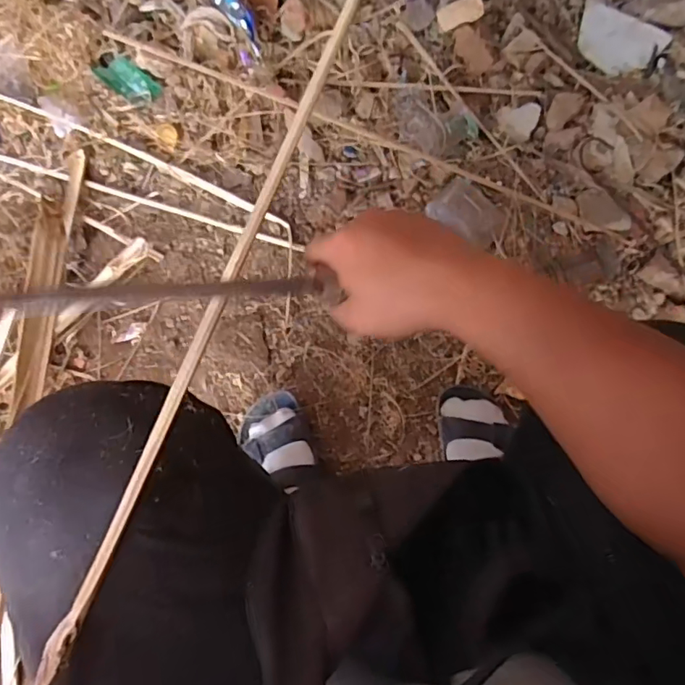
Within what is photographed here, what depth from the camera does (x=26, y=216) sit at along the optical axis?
2.975 feet

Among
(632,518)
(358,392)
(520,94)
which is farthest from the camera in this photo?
(520,94)

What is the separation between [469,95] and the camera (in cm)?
89.8

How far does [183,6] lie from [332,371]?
70.6 cm

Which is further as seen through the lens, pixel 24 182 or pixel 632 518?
pixel 24 182

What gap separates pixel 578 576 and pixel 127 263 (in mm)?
765

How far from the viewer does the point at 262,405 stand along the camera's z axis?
76.0 centimetres

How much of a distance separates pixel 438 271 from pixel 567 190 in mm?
668

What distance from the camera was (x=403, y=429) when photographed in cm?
77.9

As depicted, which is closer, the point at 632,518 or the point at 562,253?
the point at 632,518

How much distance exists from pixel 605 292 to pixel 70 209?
35.34 inches

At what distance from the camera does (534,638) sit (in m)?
0.333

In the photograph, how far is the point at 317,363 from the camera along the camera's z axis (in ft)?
2.671

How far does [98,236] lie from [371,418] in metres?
0.565

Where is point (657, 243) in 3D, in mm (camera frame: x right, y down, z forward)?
(501, -157, 796)

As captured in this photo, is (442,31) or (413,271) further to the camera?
(442,31)

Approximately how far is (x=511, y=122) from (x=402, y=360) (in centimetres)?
46.3

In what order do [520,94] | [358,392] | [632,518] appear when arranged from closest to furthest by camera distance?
[632,518], [358,392], [520,94]

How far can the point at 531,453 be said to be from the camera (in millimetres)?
366

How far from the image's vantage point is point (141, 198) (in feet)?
2.978

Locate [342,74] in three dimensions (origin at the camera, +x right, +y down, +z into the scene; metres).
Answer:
(0.002, -0.467, 0.885)

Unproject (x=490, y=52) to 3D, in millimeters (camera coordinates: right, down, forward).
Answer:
(263, -514, 887)

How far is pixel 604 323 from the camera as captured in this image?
0.292 m
